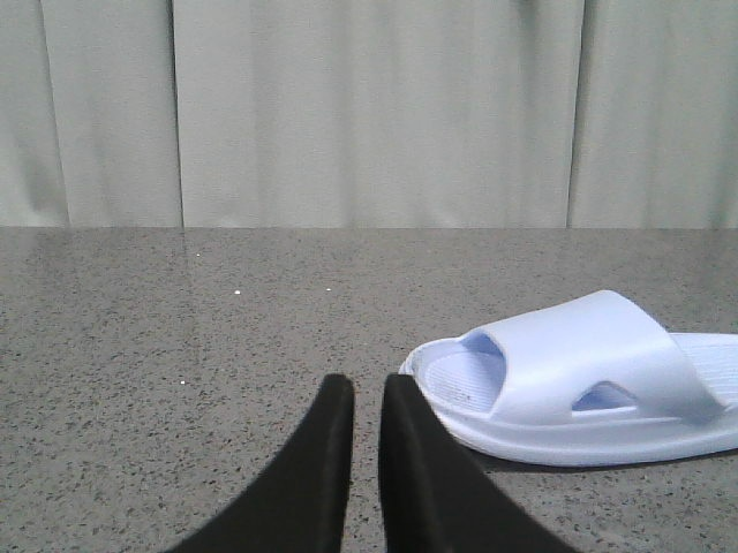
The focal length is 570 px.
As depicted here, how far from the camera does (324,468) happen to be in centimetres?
7.8

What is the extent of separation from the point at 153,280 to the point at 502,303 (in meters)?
0.29

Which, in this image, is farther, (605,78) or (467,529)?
(605,78)

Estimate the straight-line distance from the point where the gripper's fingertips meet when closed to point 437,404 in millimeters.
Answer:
153

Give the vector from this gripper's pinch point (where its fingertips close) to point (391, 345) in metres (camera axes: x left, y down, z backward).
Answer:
(-0.015, 0.028, -0.260)

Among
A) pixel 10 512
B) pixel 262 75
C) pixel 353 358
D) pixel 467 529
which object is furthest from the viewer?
pixel 262 75

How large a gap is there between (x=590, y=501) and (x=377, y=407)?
11.2 cm

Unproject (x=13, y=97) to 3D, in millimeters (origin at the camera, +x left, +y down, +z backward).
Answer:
(364, -160, -586)

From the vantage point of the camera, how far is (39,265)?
20.09 inches

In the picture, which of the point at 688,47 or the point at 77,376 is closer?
the point at 77,376

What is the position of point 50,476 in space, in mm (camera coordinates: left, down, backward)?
(142, 99, -255)

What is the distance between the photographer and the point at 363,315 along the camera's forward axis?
1.379ft

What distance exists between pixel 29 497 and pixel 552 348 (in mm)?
241

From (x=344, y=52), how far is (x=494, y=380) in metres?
0.42

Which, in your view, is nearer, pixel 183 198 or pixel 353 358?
pixel 353 358

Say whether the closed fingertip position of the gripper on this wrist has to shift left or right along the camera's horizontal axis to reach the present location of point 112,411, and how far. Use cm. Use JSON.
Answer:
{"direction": "left", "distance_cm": 13.5}

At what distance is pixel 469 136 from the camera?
628 millimetres

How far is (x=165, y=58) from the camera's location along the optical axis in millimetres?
576

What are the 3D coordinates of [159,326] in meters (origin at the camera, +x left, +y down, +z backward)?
(0.147, 0.051, -0.399)

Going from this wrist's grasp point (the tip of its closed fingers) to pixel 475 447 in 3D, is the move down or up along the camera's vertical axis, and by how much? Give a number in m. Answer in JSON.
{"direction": "down", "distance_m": 0.054}

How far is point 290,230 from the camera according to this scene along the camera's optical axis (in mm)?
627

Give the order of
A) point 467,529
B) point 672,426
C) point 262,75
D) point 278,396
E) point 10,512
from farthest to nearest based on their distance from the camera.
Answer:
point 262,75
point 278,396
point 672,426
point 10,512
point 467,529

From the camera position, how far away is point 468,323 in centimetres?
41.0

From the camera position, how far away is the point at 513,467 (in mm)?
264

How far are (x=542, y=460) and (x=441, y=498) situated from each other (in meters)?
0.21

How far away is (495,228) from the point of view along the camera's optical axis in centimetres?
65.9

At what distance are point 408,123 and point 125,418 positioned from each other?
0.44 meters
